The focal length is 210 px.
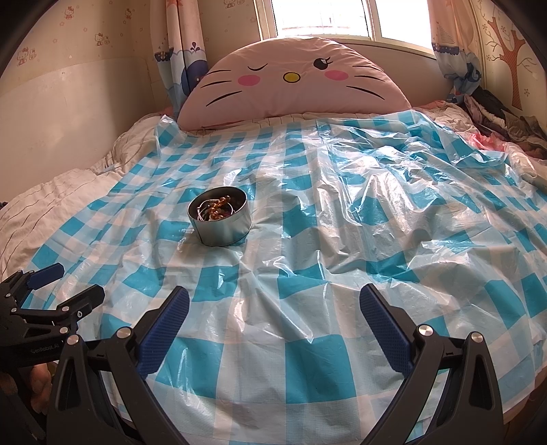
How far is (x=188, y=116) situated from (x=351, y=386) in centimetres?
110.3

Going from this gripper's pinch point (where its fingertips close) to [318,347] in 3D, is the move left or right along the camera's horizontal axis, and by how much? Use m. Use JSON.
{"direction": "right", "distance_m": 0.034}

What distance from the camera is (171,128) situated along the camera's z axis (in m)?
0.727

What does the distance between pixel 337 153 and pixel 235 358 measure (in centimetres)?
49.1

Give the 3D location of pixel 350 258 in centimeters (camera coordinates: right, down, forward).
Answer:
(9.2, 3.6, 24.3)

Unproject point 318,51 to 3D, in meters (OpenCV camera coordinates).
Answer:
(0.203, -0.821, 0.696)

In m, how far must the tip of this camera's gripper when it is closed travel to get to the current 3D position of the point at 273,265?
0.133

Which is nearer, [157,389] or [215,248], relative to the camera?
[157,389]

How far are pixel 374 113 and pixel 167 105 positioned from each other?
1193mm

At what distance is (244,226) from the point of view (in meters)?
0.318

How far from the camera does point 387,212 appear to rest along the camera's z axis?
276 millimetres

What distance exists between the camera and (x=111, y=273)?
26.7 cm

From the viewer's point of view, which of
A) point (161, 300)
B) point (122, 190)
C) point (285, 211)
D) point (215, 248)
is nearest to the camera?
point (161, 300)

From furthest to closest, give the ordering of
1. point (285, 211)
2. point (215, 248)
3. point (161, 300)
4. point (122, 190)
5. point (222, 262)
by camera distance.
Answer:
1. point (122, 190)
2. point (285, 211)
3. point (215, 248)
4. point (222, 262)
5. point (161, 300)

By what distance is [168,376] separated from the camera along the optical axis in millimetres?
136

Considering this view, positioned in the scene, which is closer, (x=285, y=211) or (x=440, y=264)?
(x=440, y=264)

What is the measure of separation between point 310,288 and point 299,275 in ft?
0.137

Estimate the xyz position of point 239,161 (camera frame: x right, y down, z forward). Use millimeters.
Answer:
(-101, -193, 568)

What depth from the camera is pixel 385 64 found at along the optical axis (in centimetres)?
78.1

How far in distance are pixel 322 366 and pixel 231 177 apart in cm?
42.4

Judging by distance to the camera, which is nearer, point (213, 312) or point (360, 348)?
point (360, 348)

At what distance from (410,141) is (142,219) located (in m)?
0.735

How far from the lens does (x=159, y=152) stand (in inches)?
26.05

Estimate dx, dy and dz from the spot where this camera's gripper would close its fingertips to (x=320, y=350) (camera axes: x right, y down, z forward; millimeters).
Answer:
(35, 59, 16)

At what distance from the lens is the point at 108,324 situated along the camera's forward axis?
6.50 inches

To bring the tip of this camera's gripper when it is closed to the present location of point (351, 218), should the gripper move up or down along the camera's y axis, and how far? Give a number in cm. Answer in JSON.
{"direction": "up", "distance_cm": 5.1}

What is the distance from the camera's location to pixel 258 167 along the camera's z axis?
46.9 centimetres
